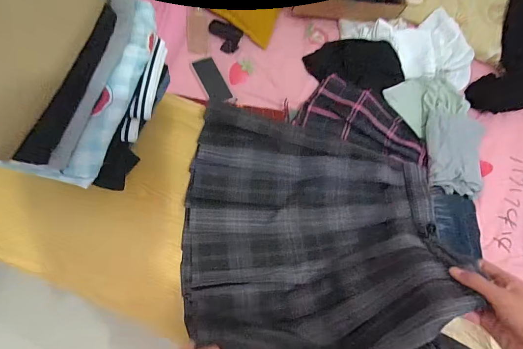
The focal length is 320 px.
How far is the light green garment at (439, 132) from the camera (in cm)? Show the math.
Opposite edges: (410, 78), (475, 199)
Actual span: about 39.7 cm
Span in the image = sqrt((475 - 410)^2 + (199 - 78)^2) = 137 px
Distance = focal length * actual span / span in the image = 320 * 39.7 / 137 = 92.7 cm
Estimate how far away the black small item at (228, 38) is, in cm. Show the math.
Opposite edges: (208, 27), (238, 44)
Actual span: about 11.2 cm
Span in the image = sqrt((238 - 208)^2 + (44 - 27)^2) = 34 px
Distance = focal length * actual span / span in the image = 320 * 11.2 / 34 = 105.4 cm
